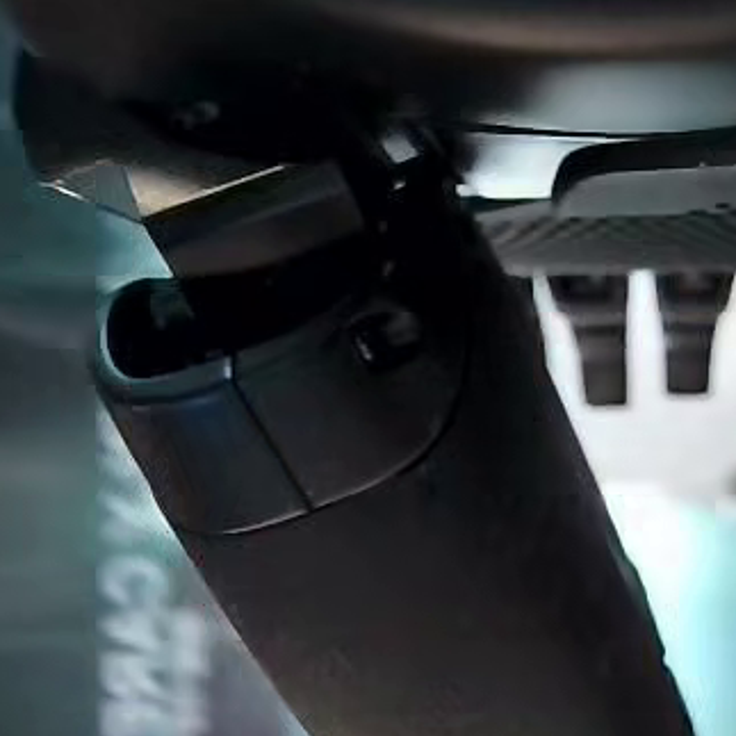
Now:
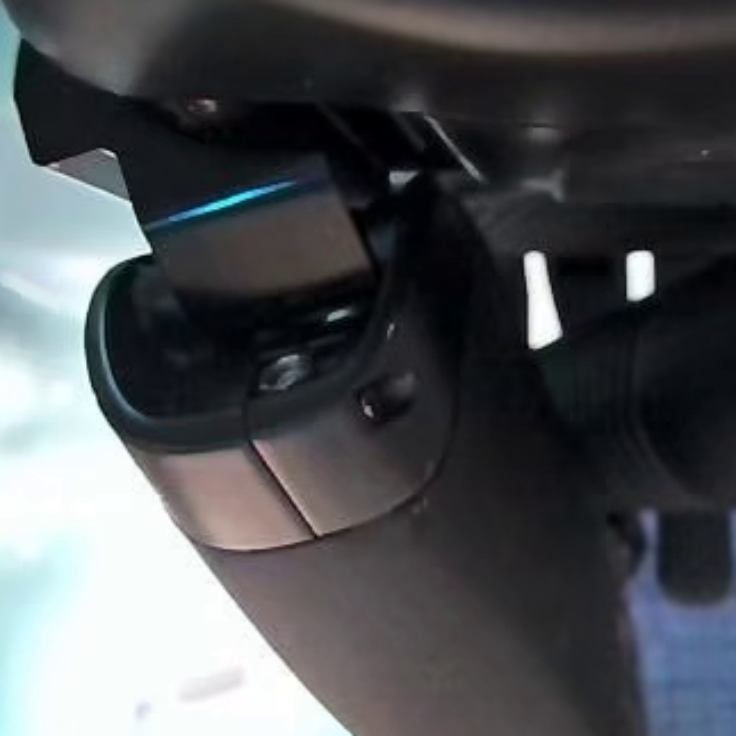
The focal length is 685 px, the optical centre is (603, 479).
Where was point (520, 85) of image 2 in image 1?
on the gripper
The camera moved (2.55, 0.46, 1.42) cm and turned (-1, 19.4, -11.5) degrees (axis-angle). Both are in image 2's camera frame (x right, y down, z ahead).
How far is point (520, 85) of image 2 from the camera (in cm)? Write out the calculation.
Same point in image 1: it moves with the camera, so can't triangulate
Estimated depth ≈ 4.7 cm
